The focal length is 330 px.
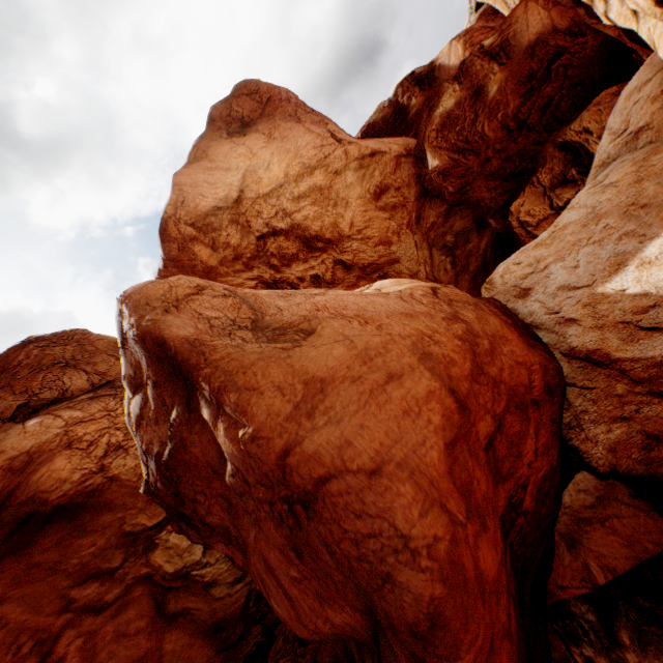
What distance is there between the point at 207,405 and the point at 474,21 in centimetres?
4038

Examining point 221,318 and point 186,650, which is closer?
point 221,318

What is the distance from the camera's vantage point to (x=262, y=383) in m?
4.41

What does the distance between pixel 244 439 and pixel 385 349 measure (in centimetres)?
232

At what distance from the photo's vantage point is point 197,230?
1842 cm

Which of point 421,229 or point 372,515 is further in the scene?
point 421,229

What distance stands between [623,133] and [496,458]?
7.96m

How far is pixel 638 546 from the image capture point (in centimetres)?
824

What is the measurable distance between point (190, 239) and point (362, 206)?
971cm

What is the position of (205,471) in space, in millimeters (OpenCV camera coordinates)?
(-2060, 2297, 5426)

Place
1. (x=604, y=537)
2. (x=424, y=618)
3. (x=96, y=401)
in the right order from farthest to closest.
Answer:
(x=96, y=401) > (x=604, y=537) > (x=424, y=618)

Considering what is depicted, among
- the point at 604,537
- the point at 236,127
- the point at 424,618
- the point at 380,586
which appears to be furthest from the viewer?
the point at 236,127

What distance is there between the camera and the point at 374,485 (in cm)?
337

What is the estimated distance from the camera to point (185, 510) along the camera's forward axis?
6426 millimetres

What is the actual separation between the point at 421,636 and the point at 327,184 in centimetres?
1840

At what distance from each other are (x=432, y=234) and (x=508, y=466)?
15233mm

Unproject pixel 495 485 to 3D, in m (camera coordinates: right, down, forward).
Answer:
(2.60, 2.43, 5.24)

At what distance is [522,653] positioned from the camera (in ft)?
18.3

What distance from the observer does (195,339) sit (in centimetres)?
527

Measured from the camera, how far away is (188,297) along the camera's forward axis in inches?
244

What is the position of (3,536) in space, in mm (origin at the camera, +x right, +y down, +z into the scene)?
(-10416, 6500, 10531)

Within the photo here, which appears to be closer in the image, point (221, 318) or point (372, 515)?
point (372, 515)

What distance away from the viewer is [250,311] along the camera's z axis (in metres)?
6.46
